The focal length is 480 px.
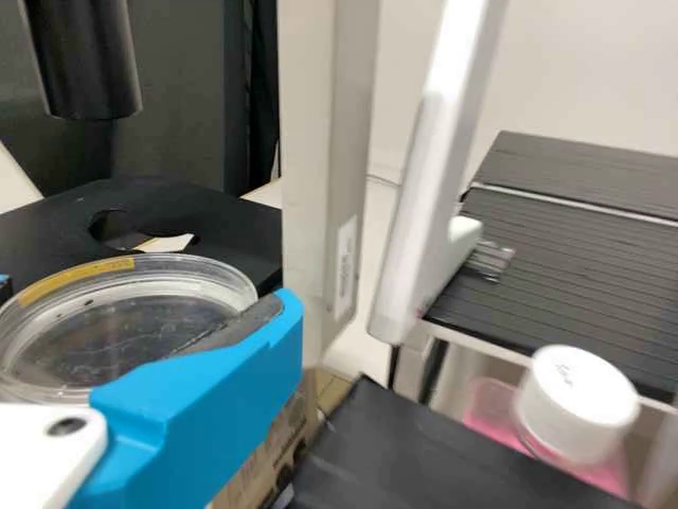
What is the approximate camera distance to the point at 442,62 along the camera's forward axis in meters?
0.233
